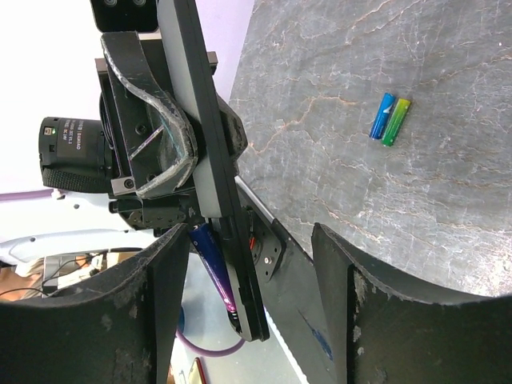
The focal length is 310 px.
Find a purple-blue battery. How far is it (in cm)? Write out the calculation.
Location: (388, 100)
Opposite edges: (374, 138), (390, 93)
Apparent span = sqrt((390 - 374)^2 + (138 - 93)^2) = 48 px
Actual span ≈ 4.2 cm
Depth = focal length * actual span / apparent span = 310 * 4.2 / 48 = 27.1 cm
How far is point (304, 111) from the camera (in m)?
0.41
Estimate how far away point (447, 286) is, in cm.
23.6
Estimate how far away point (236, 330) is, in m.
0.14
